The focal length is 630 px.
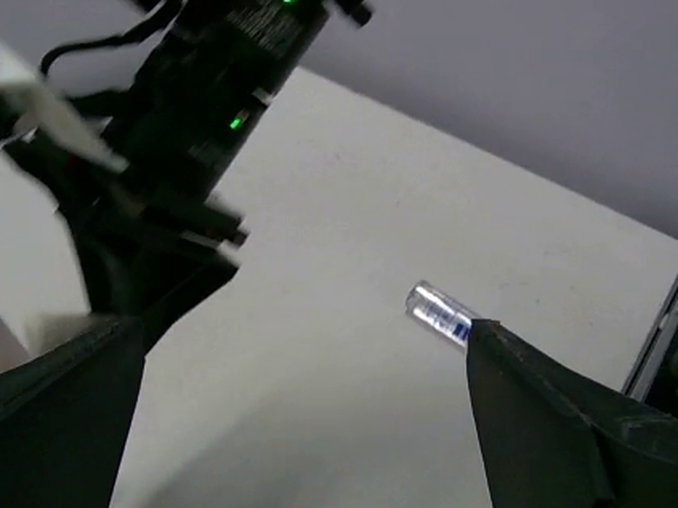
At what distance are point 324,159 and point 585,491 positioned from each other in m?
0.73

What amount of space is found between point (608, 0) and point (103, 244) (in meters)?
0.68

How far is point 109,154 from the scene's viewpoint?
0.847 feet

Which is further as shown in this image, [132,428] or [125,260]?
[132,428]

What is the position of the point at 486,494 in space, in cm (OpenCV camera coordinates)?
(11.1, 18.1, 47.2)

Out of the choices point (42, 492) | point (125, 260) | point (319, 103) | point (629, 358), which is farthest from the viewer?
point (319, 103)

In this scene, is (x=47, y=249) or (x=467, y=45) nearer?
(x=47, y=249)

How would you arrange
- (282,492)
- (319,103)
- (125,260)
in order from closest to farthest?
(125,260), (282,492), (319,103)

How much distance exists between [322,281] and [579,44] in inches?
17.42

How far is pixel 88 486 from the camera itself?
0.377ft

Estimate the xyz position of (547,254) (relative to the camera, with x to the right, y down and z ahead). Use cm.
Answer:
(23.2, 0.0, 70.6)

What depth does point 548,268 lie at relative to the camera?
0.69 m

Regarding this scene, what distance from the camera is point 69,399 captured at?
0.350 feet

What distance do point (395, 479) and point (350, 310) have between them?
0.577ft

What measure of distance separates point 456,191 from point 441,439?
358 mm

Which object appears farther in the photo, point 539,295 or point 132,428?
point 539,295

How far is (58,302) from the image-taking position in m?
0.56

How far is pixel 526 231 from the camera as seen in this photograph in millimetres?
733

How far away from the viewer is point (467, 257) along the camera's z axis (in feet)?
2.23

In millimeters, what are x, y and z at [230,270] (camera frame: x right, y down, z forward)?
(-56, 8, 323)

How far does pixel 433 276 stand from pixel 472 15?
390 millimetres

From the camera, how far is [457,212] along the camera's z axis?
743 mm

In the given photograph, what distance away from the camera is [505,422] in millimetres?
117
